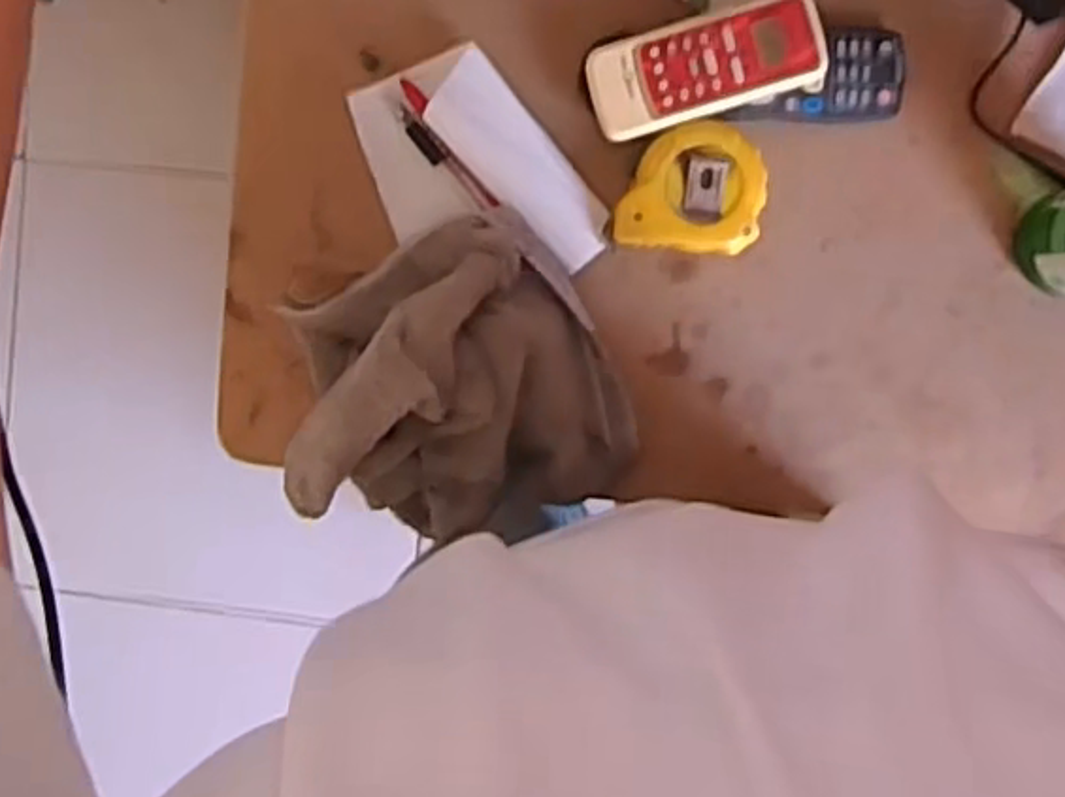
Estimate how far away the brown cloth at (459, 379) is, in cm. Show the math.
Edge pixels: (287, 446), (638, 446)
Physical size: about 20.8 cm
Apparent size = 638 - 287 = 351 px
Focal length: about 1080 px
Depth = focal length * physical size / apparent size = 1080 * 20.8 / 351 = 64.0 cm
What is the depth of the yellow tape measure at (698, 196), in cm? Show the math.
Edge pixels: (618, 202), (767, 201)
Physical size: about 9.1 cm
Apparent size = sqrt((767 - 618)^2 + (202 - 201)^2) = 149 px
Depth = focal length * physical size / apparent size = 1080 * 9.1 / 149 = 66.0 cm
